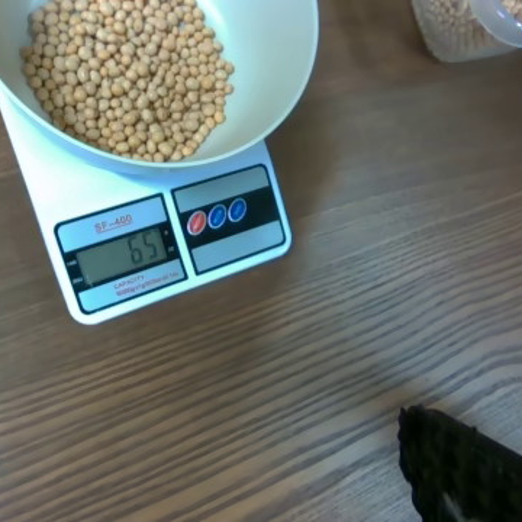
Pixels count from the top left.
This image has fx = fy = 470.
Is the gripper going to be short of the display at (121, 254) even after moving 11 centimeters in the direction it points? yep
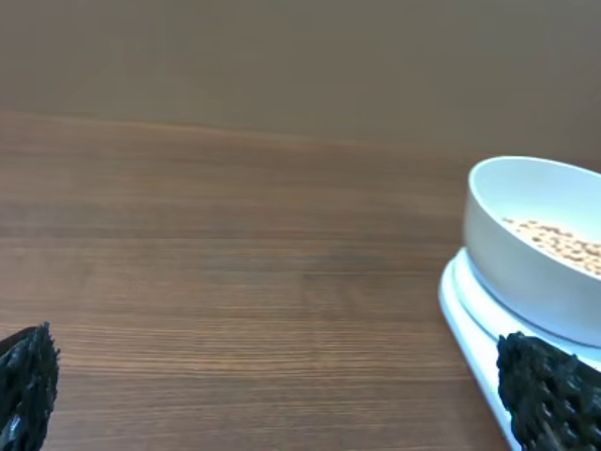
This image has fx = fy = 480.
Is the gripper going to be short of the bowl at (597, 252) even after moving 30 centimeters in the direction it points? nope
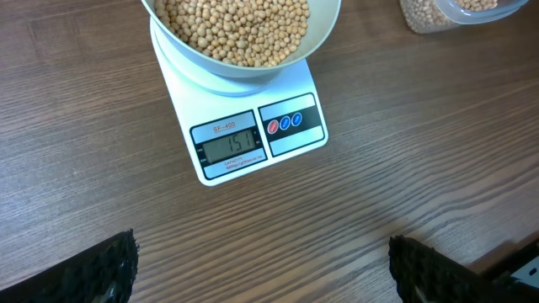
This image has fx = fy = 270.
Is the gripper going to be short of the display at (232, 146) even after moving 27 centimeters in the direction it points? nope
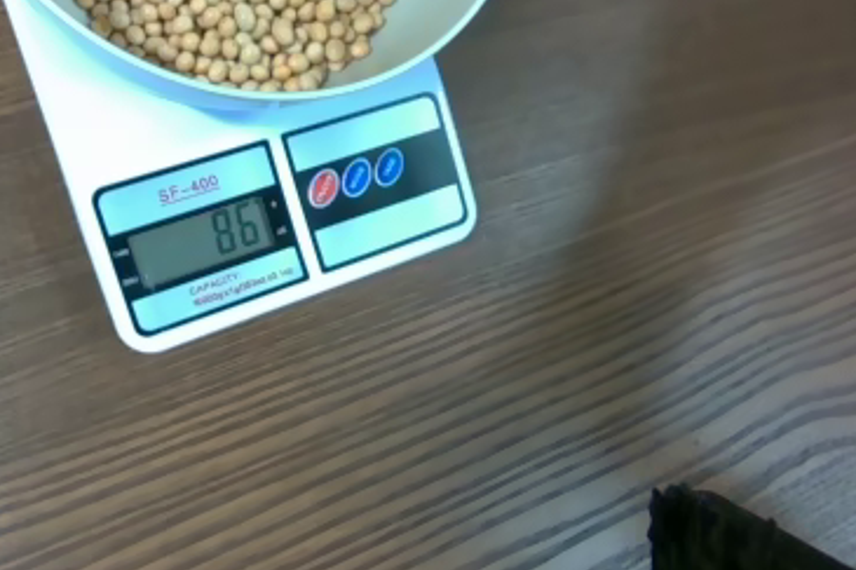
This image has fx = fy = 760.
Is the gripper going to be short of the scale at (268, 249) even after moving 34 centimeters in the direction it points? nope
